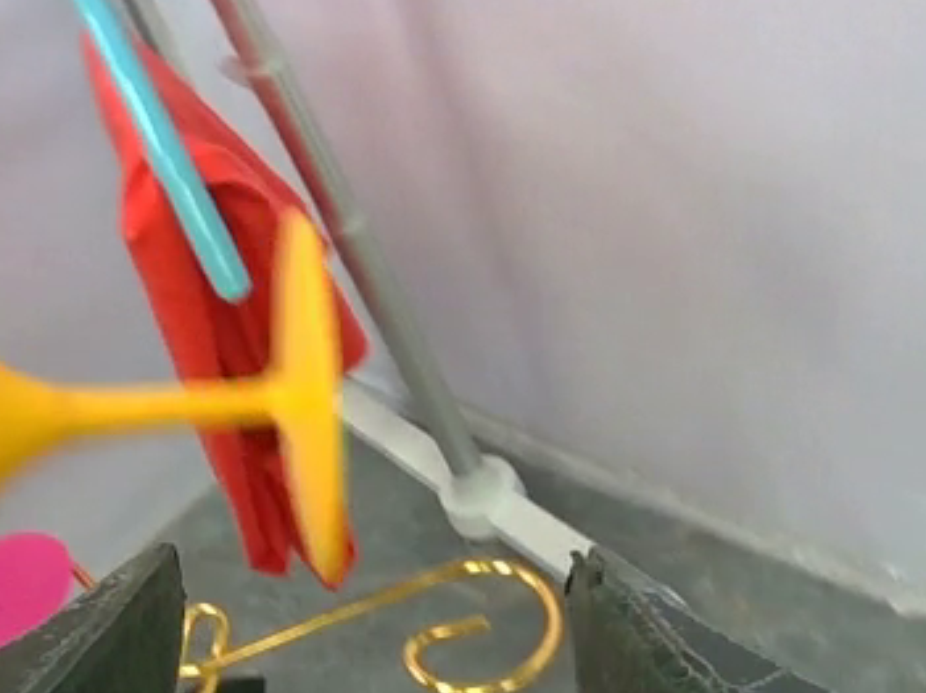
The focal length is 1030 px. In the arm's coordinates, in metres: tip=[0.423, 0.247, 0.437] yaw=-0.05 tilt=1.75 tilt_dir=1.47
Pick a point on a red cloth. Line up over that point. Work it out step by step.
Red cloth: at (217, 338)
Where the gripper would land: below the picture
Offset right in the picture ~ -0.101 m
Offset up in the picture ~ 0.252 m
Picture right, in the arm's axes = (cos(yaw), sin(yaw)) = (cos(-0.05), sin(-0.05)) = (0.999, -0.050)
Picture up, in the arm's axes = (-sin(yaw), cos(yaw)) = (0.050, 0.999)
Move = offset right * picture right + offset up * picture up = -0.101 * (0.999, -0.050) + 0.252 * (0.050, 0.999) = (-0.088, 0.257) m
New position = tip + move = (0.423, 0.247) + (-0.088, 0.257) = (0.335, 0.504) m
Distance to move = sqrt((-0.088)**2 + 0.257**2) = 0.272 m
Lined up before moving (within 0.02 m)? 0.272 >= 0.02, so no
